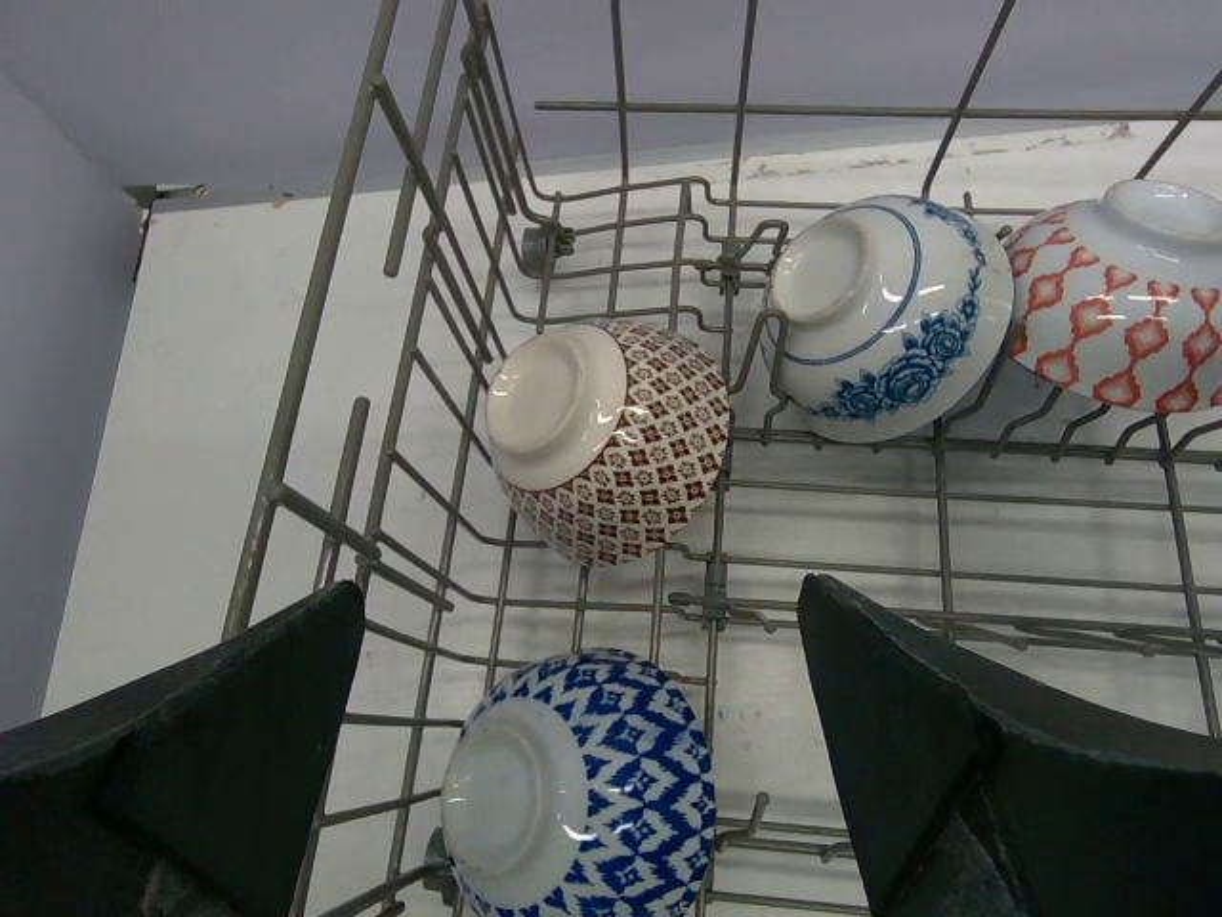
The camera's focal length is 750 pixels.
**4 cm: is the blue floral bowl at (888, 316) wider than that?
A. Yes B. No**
A

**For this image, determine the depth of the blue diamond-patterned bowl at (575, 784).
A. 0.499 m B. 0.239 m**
B

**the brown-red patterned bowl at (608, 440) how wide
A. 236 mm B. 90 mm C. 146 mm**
B

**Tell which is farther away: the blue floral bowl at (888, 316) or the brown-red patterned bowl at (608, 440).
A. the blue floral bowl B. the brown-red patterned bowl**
A

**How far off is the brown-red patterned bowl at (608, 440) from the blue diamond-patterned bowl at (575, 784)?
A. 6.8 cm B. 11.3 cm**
B

